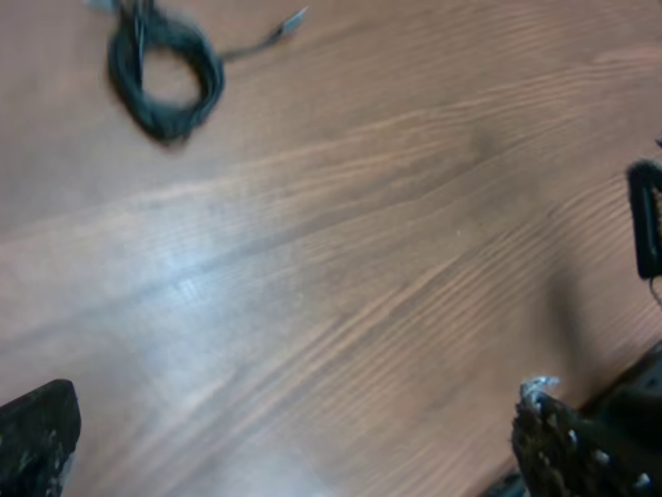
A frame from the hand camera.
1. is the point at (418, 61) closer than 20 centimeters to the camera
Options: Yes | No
No
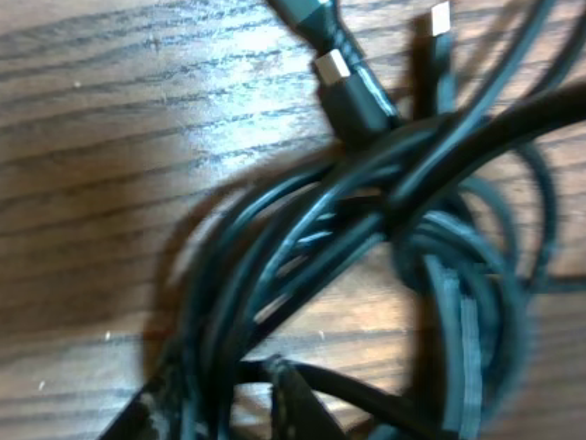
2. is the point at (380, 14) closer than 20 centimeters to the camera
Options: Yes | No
Yes
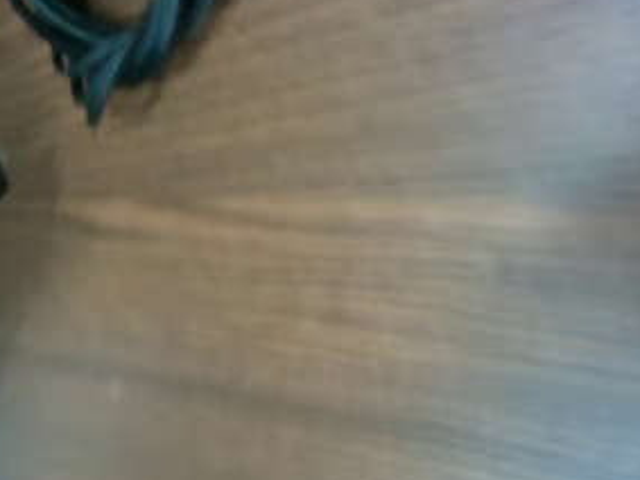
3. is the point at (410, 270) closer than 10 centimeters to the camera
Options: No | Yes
No
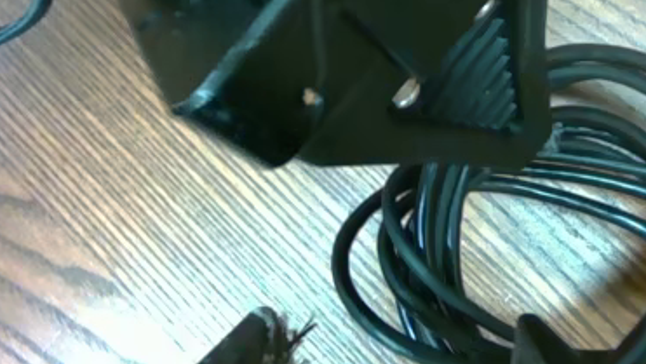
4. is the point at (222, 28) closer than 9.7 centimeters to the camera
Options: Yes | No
Yes
